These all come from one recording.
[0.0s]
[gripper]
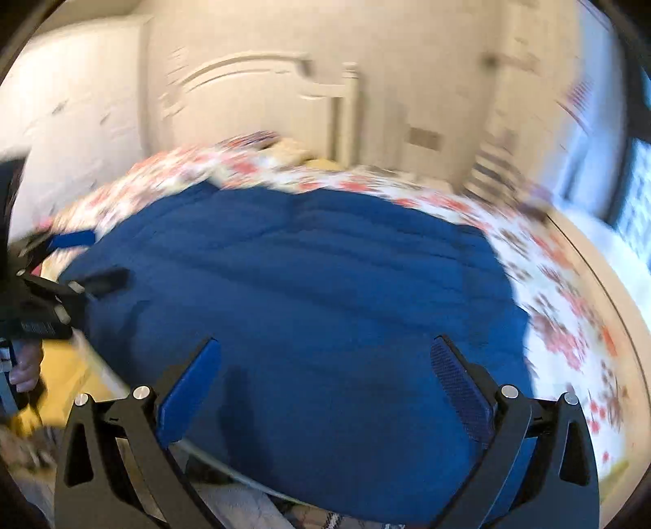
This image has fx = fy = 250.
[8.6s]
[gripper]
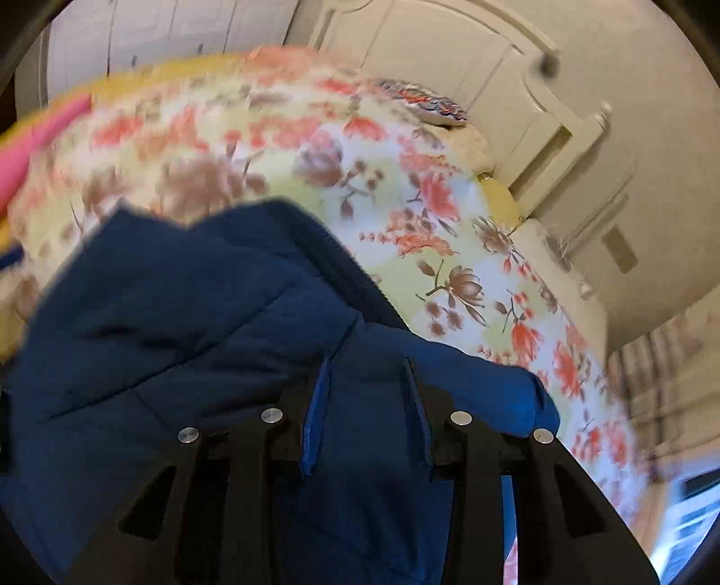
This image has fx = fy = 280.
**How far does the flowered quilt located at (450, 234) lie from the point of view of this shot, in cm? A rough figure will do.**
~35 cm

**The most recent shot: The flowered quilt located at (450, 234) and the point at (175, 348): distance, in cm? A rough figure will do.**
~33 cm

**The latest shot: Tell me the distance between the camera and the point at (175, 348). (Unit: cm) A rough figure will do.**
~11 cm

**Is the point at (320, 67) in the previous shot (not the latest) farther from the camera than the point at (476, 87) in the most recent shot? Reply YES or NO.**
YES

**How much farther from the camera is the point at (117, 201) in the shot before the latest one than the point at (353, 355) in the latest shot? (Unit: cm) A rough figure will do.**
27 cm

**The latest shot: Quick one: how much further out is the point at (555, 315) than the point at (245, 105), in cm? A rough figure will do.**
~8 cm

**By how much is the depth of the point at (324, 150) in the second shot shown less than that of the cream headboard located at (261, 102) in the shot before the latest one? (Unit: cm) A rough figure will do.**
93 cm

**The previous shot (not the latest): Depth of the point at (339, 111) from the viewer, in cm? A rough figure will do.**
~113 cm

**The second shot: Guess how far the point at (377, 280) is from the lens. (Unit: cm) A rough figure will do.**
~27 cm

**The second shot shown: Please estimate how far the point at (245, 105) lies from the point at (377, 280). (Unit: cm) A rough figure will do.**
~28 cm

